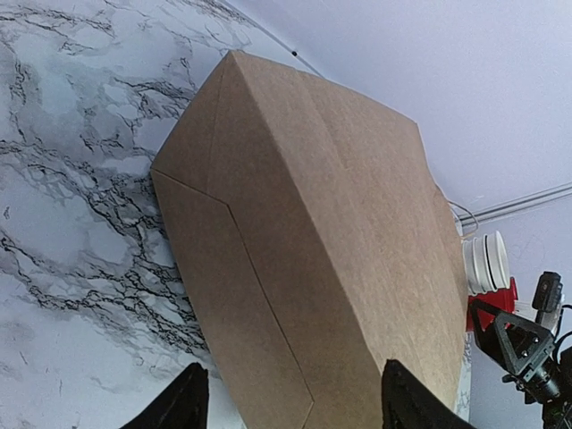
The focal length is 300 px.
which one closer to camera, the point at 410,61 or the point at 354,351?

The point at 354,351.

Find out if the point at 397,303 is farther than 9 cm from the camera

Yes.

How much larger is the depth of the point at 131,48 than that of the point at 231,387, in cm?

4.0 cm.

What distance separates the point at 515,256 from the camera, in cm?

73.0 cm.

